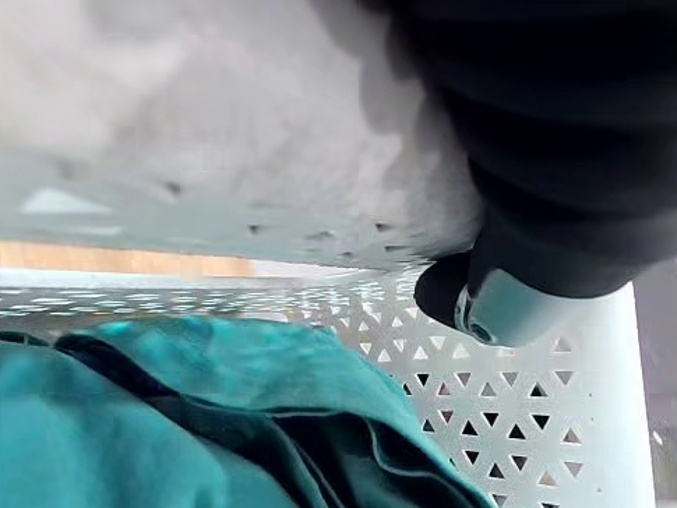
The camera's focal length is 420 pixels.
Input: Can you tell if point x=440, y=229 is more than 5.9 centimeters away from the camera? (Y/N)
Output: Y.
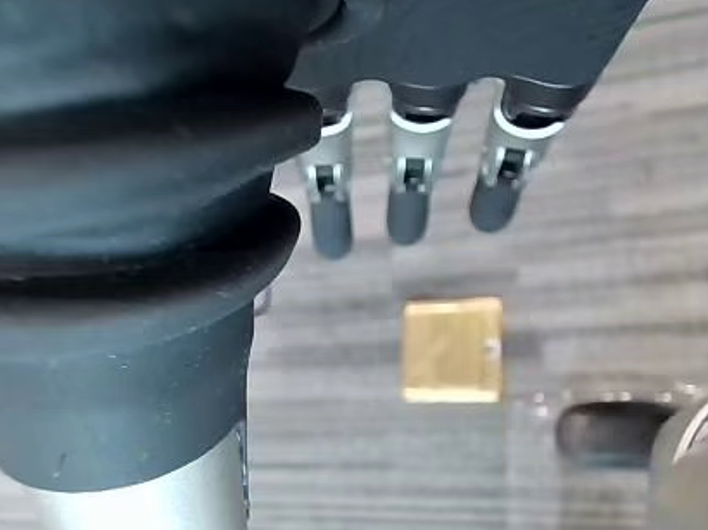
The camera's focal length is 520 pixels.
Input: Can you tell if point x=693, y=190 is more than 88 centimeters away from the camera? (Y/N)
Output: N.
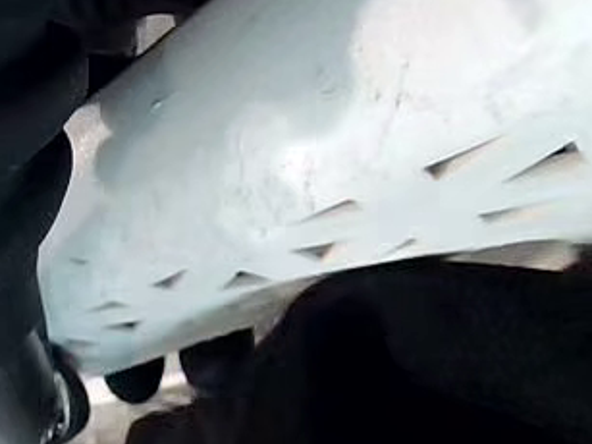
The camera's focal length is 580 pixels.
Input: Can you tell if point x=361, y=134 is more than 10 centimeters away from the camera? (Y/N)
Output: N.
